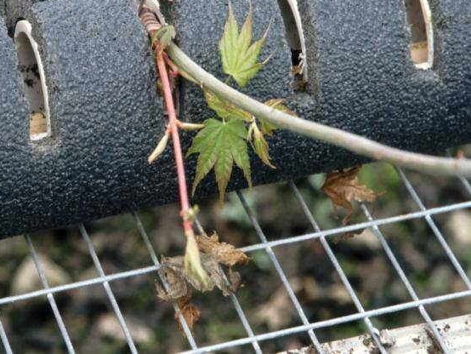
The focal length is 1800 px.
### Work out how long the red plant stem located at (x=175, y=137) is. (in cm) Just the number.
6.7

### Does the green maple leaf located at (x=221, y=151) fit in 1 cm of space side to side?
no

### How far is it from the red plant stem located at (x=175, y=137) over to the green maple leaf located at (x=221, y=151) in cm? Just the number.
2.0

